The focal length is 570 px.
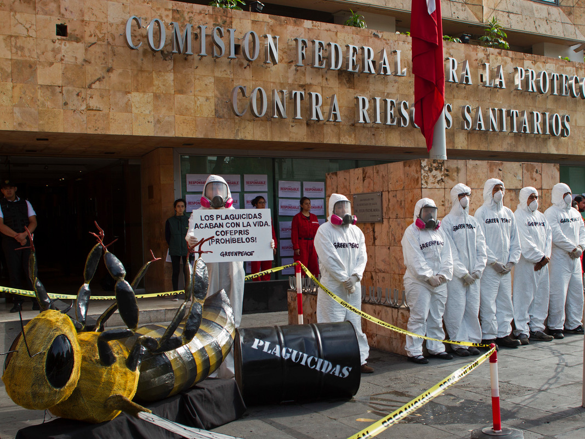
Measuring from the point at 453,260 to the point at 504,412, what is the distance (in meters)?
2.85

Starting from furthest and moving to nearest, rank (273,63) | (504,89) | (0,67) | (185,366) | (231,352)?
(504,89) > (273,63) > (0,67) > (231,352) > (185,366)

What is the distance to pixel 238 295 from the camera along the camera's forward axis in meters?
6.61

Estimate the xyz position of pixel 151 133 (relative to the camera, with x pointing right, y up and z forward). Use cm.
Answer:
(-268, 164, 1089)

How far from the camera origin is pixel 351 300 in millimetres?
7210

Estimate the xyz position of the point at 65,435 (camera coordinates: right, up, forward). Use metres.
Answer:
(-1.45, -1.38, 3.68)

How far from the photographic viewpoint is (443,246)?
24.6 feet

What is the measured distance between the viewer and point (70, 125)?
1024cm

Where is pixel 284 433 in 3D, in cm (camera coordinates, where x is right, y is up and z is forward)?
(-7, -181, 485)

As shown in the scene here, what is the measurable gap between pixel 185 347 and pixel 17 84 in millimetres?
7295

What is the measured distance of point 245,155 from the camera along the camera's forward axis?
13.2 metres

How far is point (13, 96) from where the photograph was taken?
32.4 feet

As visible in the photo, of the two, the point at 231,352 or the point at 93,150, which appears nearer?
the point at 231,352

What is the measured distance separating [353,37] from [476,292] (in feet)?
25.0

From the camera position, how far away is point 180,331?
190 inches

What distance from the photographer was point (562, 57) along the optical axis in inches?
705

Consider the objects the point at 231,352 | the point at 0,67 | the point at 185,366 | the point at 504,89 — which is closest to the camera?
the point at 185,366

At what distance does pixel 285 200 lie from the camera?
13708 millimetres

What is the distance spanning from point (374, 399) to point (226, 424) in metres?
1.57

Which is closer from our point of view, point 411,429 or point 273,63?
point 411,429

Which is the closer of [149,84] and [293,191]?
[149,84]

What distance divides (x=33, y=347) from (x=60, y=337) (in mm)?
165

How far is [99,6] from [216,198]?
593 cm
